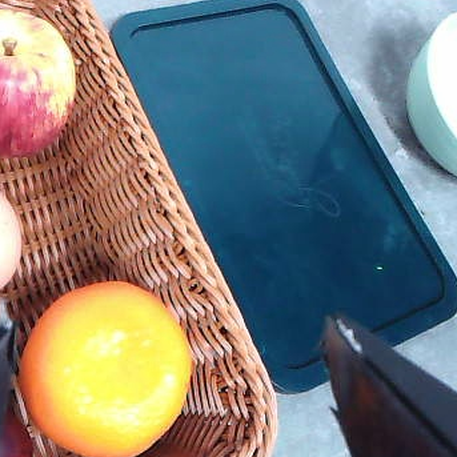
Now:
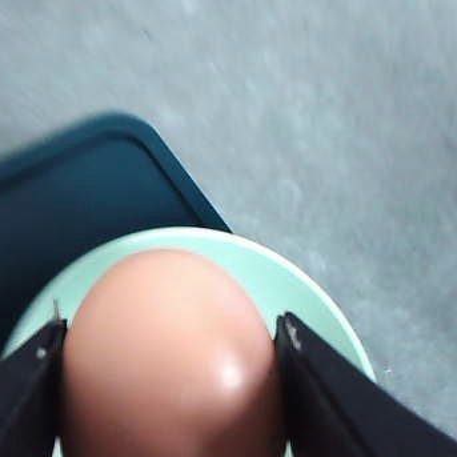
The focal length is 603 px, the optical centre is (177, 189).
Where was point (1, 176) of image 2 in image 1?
[208, 11]
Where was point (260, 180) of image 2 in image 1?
[366, 62]
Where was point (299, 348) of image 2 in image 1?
on the gripper
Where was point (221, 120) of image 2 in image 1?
[346, 18]
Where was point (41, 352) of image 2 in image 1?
on the gripper
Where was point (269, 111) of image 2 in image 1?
[379, 21]
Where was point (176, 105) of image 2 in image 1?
[318, 1]
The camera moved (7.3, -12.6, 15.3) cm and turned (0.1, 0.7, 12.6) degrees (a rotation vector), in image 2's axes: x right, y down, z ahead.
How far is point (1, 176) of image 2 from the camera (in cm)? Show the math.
Match in image 1: (208, 11)
Lens distortion: small
With the camera's turn undone = (208, 11) rotated by (-0.1, -0.7, -12.6) degrees = (161, 10)
Disparity in y = 10 − 176 = -166 px
Pixels from centre = 10 − 189 = -179 px
Depth = (focal length × move down − pixels from centre × move ahead) / disparity = (603 × (-12.6) − (-179) × 15.3) / (-166) = (-7597.8 − (-2738.7)) / (-166) = -4859.1 / (-166) = 29.3 cm
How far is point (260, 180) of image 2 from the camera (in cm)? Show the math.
Match in image 1: (366, 62)
Lens distortion: small
With the camera's turn undone = (366, 62) rotated by (-0.1, -0.7, -12.6) degrees = (326, 26)
Disparity in y = 26 − 180 = -154 px
Pixels from centre = 26 − 189 = -163 px
Depth = (focal length × move down − pixels from centre × move ahead) / disparity = (603 × (-12.6) − (-163) × 15.3) / (-154) = (-7597.8 − (-2493.9)) / (-154) = -5103.9 / (-154) = 33.1 cm
